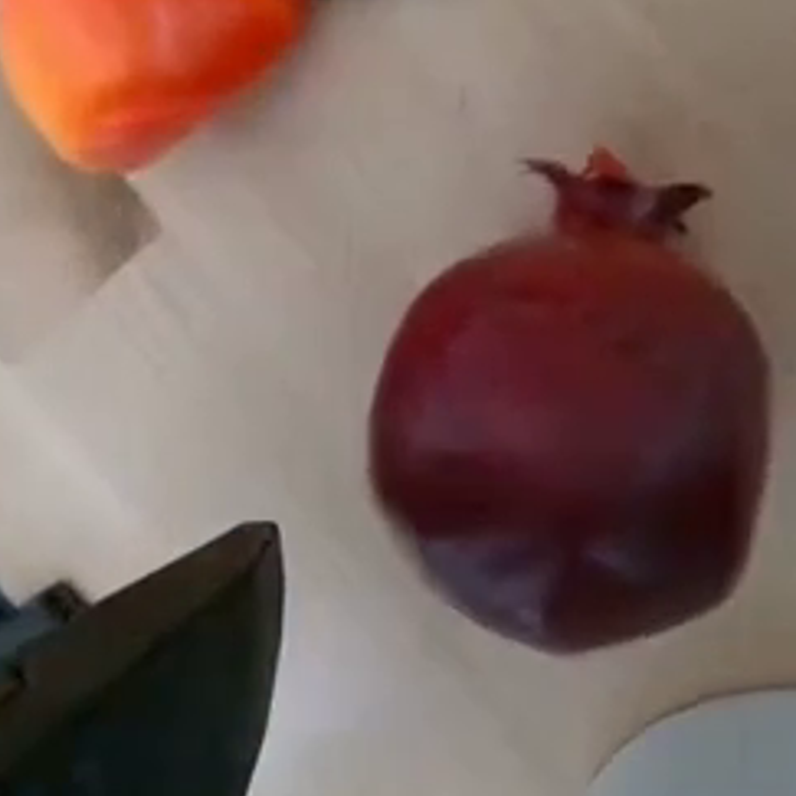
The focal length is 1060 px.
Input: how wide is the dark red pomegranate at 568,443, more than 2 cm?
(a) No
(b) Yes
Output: (b) Yes
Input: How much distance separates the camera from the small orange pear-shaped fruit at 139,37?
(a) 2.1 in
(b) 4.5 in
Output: (b) 4.5 in
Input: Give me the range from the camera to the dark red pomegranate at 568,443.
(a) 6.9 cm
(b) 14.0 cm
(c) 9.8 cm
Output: (c) 9.8 cm
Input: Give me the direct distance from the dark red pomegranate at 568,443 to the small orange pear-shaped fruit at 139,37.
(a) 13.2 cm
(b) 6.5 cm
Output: (b) 6.5 cm
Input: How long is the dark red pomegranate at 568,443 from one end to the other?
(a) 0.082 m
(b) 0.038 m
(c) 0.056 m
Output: (c) 0.056 m
